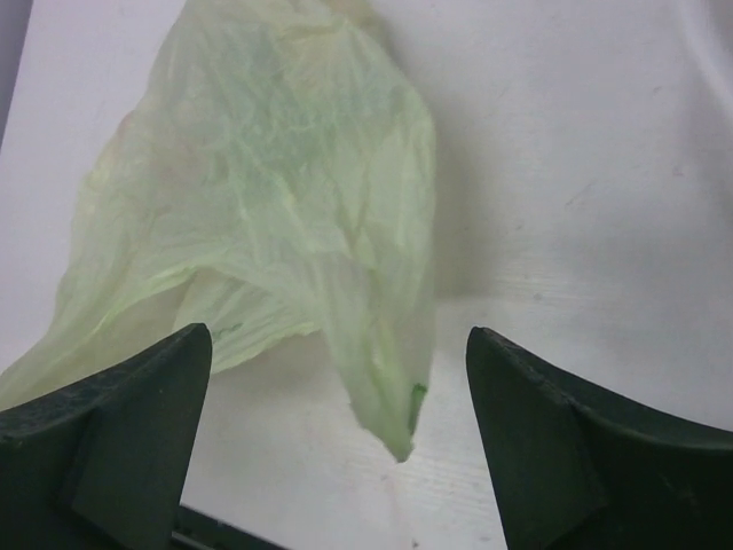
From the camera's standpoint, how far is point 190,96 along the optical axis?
35.1 centimetres

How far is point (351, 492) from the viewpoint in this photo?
379 mm

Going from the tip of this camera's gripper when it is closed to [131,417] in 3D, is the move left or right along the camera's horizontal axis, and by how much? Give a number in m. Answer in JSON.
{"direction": "left", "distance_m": 0.036}

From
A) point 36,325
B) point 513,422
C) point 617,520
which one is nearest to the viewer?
point 617,520

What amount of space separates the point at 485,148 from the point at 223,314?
0.227 metres

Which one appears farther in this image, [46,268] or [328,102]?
[46,268]

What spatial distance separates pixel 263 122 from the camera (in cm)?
33.4

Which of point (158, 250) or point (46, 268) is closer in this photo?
point (158, 250)

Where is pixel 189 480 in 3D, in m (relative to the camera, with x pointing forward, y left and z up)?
(0.441, 0.160, -0.186)

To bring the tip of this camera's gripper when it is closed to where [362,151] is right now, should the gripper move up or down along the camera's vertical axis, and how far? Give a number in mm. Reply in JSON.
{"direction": "up", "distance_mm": 94}

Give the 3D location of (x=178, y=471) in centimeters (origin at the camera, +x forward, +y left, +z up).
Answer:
(12.0, 4.7, -4.9)

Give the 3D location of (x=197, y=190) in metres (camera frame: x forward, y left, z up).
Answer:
(0.345, 0.119, 0.059)

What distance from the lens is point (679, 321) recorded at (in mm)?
310

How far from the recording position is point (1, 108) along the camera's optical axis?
0.682 metres

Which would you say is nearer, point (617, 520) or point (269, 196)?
point (617, 520)

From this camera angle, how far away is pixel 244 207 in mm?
330

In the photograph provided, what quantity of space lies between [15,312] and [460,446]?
548 mm

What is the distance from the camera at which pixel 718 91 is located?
31.9 cm

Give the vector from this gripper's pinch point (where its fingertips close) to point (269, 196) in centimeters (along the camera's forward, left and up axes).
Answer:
(17.4, 5.4, 6.9)

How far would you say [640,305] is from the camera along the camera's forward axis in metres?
0.320

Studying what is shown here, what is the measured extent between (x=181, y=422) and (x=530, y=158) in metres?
0.315

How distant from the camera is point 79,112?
58.7 cm

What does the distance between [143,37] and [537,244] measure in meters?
0.498

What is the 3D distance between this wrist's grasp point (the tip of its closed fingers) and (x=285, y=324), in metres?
0.188

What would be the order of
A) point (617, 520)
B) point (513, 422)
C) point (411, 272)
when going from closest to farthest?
point (617, 520) → point (513, 422) → point (411, 272)

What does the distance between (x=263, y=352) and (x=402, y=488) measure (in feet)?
0.524

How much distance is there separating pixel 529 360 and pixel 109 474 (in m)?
0.089
